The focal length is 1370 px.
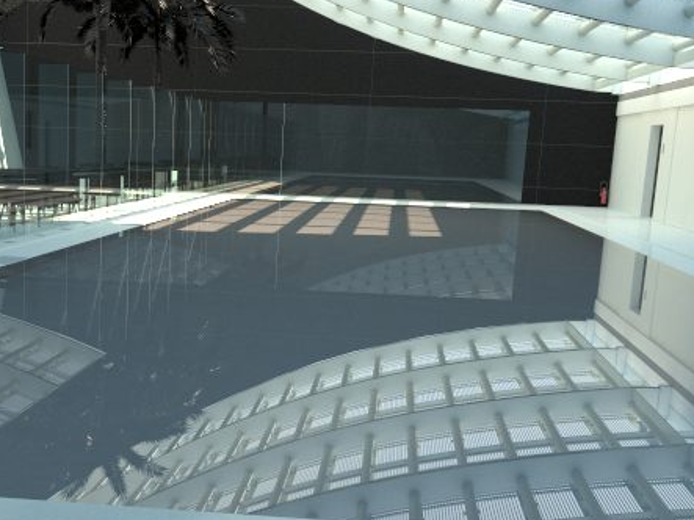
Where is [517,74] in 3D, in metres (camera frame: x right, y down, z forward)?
(4.86, -5.21, 42.28)

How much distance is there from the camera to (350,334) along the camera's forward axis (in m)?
11.7

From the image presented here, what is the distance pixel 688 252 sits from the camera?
23.5m

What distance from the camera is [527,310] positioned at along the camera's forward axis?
1410 centimetres

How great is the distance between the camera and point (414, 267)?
18.9m

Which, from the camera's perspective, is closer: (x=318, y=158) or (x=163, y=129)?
(x=163, y=129)

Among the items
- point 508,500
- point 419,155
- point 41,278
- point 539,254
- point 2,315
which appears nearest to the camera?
point 508,500

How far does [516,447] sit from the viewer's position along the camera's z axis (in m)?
7.40

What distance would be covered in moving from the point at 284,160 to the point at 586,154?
29.4 ft

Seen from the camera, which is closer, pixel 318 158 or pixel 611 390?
pixel 611 390

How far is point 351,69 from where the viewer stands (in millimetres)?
42956

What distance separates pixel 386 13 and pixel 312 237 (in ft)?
44.1

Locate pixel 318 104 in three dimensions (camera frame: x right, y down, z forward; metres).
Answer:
(-0.91, -4.59, 43.06)

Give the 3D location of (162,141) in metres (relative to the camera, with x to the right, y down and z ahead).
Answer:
(-4.42, -2.79, 33.44)

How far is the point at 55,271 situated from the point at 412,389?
7905mm

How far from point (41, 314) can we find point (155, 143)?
822 inches

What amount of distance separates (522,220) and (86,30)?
571 inches

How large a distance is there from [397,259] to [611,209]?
22.9 m

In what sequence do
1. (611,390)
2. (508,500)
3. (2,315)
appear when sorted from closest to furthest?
(508,500) → (611,390) → (2,315)

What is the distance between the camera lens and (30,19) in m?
43.2

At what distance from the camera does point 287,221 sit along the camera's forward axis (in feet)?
94.7

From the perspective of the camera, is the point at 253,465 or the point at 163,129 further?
the point at 163,129

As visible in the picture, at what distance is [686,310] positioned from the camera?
1481cm
